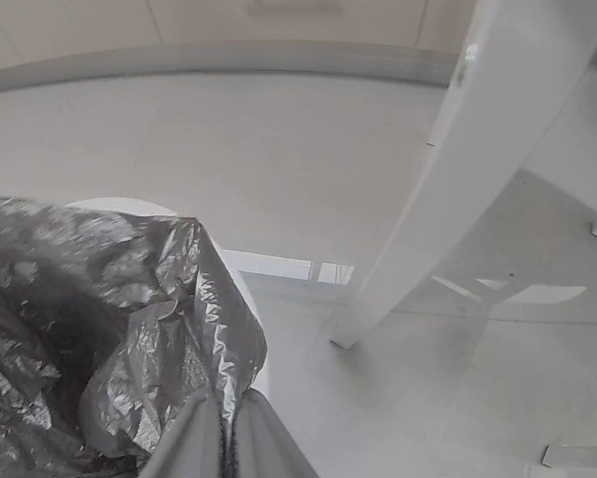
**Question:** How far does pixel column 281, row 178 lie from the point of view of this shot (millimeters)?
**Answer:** 510

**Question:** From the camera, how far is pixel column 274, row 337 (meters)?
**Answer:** 0.410

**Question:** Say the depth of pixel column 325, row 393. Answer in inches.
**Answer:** 15.0

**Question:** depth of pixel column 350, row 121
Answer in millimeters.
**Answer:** 568

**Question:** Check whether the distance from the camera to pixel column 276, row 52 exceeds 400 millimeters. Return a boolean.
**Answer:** True

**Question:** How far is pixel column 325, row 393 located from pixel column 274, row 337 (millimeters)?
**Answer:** 94

